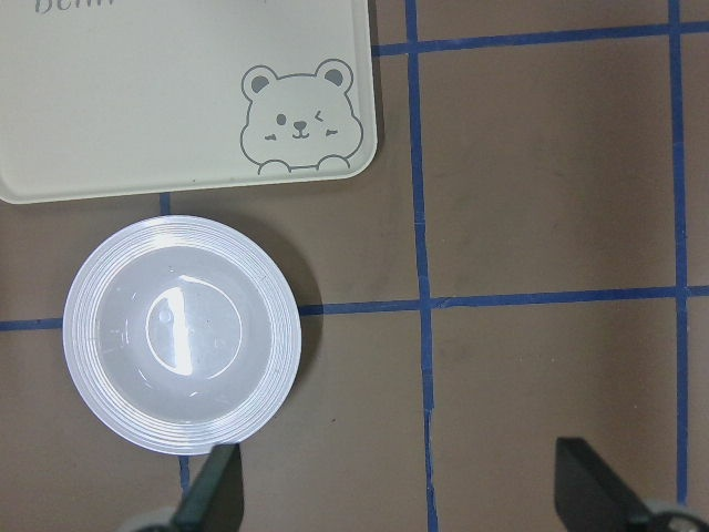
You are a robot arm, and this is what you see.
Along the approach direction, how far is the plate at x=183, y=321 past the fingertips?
0.340 m
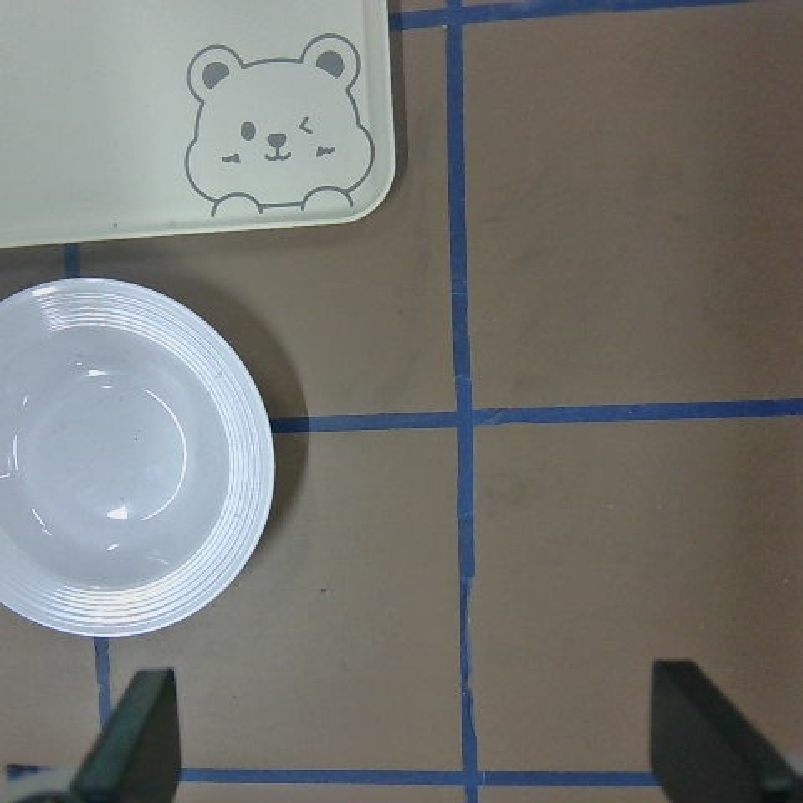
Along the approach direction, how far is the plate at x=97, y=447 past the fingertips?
0.346 m
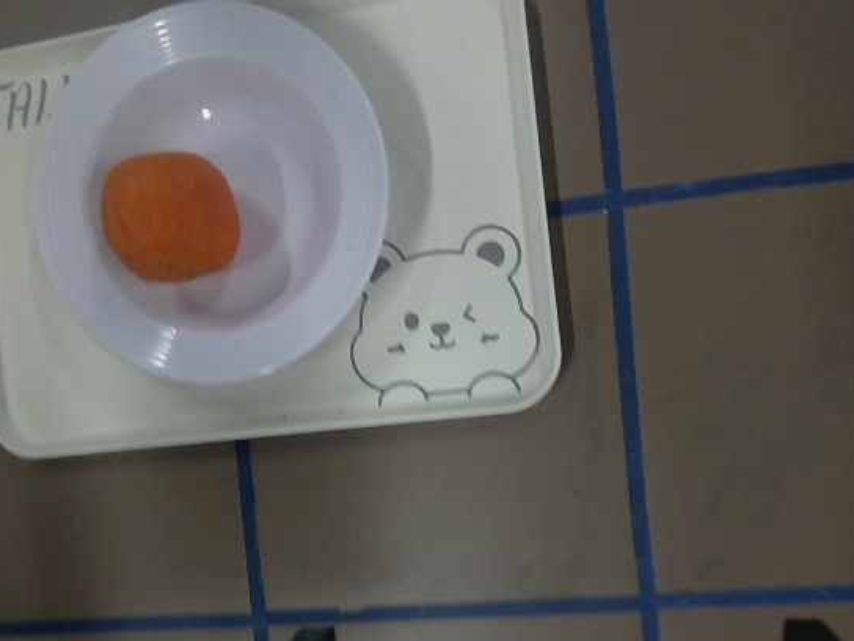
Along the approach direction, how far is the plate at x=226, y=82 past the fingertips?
0.305 m
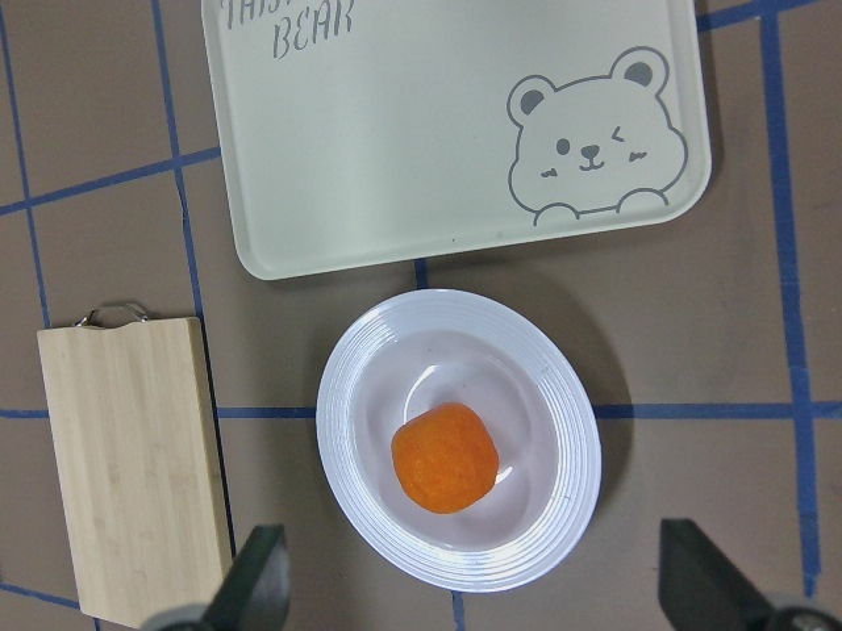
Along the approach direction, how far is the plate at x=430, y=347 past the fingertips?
0.298 m
